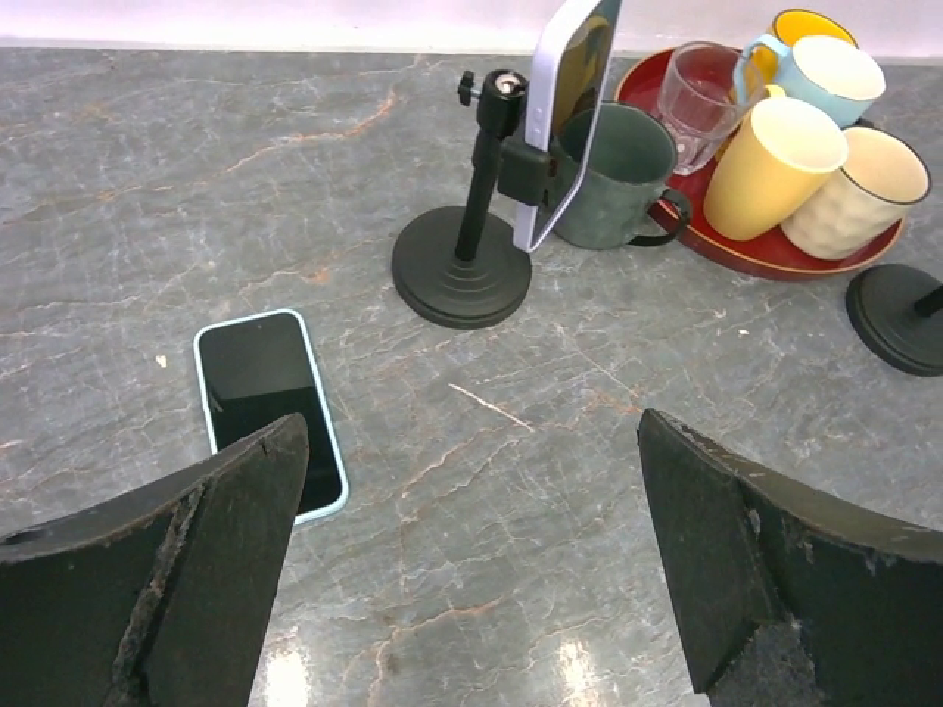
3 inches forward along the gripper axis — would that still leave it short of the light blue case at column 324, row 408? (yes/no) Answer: yes
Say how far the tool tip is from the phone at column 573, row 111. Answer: 8.1 inches
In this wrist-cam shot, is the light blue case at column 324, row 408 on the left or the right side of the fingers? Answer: left
